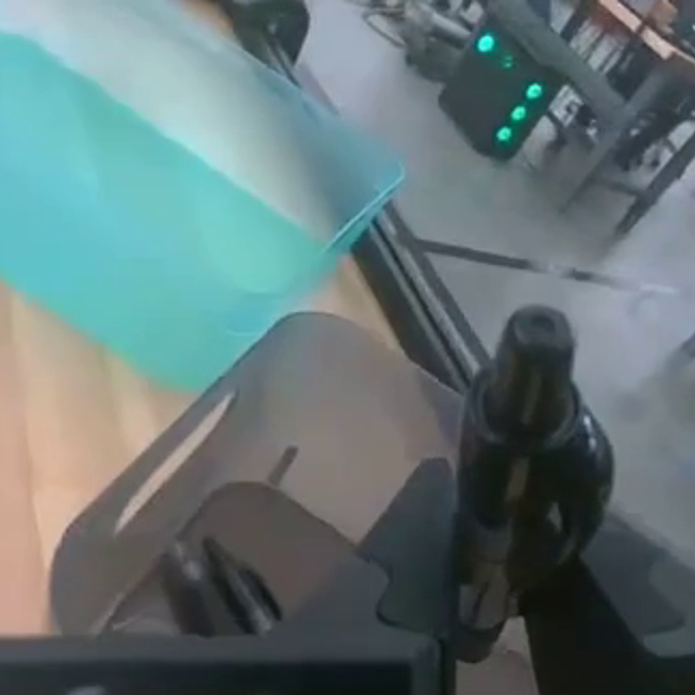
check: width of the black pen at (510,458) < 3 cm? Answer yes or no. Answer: yes
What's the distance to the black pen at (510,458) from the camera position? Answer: 7.2 cm
